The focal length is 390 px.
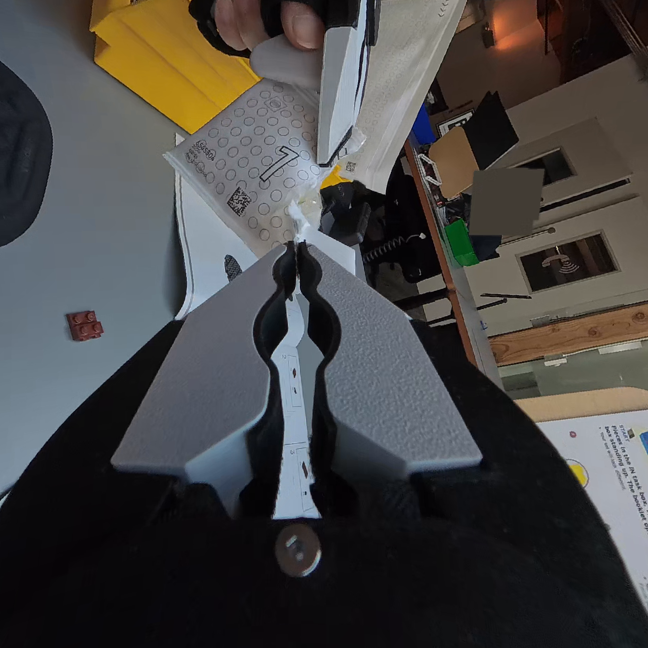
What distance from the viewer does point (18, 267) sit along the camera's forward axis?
8.13 inches

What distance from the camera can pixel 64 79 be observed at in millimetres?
254

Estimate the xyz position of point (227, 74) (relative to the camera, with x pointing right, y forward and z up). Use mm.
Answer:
(-82, 298, 211)

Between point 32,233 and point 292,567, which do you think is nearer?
point 292,567

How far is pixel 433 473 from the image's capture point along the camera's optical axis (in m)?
0.068

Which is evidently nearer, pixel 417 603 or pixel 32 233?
pixel 417 603

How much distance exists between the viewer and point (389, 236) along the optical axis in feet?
6.844

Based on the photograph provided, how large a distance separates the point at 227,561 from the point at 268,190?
0.157 m

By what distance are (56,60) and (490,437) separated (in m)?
0.356

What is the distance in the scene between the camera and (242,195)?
17.7 cm

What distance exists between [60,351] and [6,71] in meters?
0.167

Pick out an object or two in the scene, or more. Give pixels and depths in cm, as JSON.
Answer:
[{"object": "paper parts bag", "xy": [256, 178], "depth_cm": 17.8}]

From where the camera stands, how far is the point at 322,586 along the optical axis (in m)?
0.051

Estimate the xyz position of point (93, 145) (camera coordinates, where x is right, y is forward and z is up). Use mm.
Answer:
(-172, 264, 134)

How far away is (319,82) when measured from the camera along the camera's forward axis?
185 millimetres

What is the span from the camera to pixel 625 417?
452 mm

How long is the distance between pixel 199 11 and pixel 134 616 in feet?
0.963
